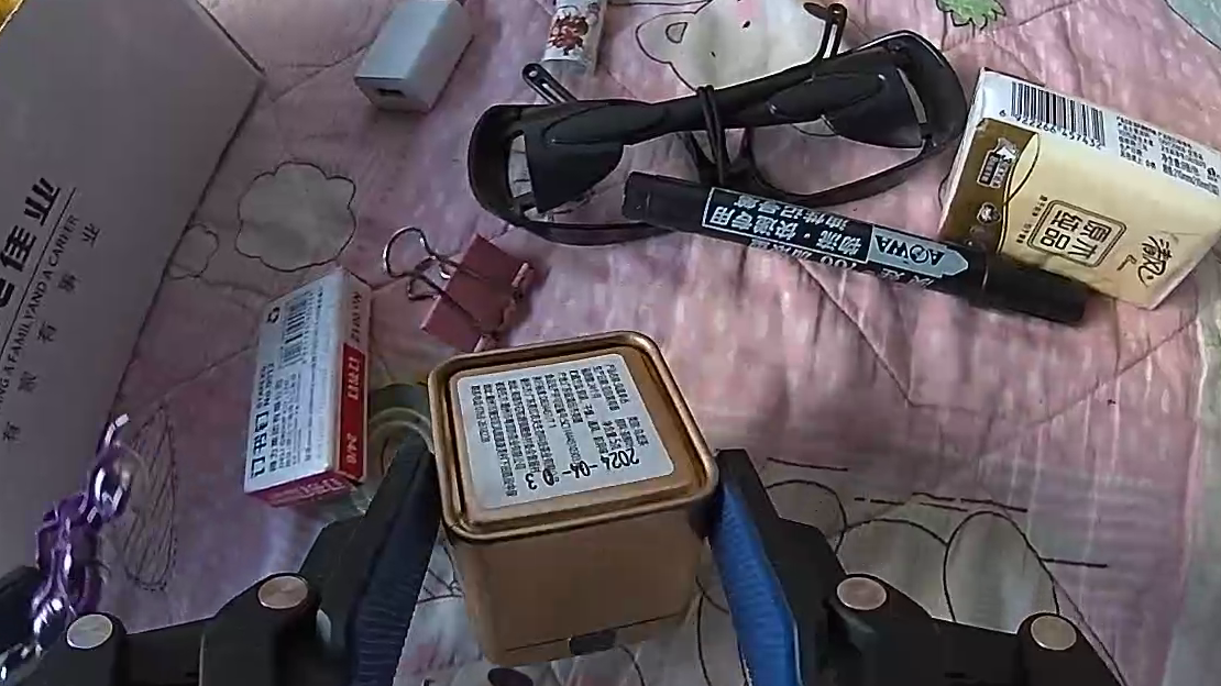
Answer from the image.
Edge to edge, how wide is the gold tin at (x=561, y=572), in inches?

1.8

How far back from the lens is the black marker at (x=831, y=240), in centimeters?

16.6

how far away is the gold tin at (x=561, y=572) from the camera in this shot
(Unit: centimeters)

10.9

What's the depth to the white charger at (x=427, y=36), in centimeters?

23.7

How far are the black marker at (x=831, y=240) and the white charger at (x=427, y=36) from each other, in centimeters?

16.2

